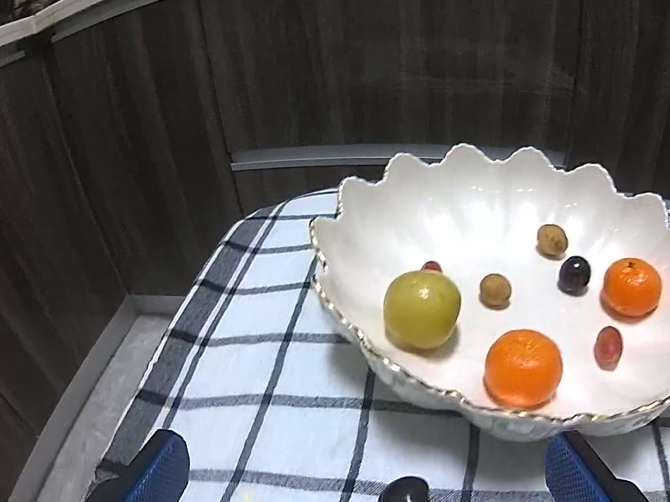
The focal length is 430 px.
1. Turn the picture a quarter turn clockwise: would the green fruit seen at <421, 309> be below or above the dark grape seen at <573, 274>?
above
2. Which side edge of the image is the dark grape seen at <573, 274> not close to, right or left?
left
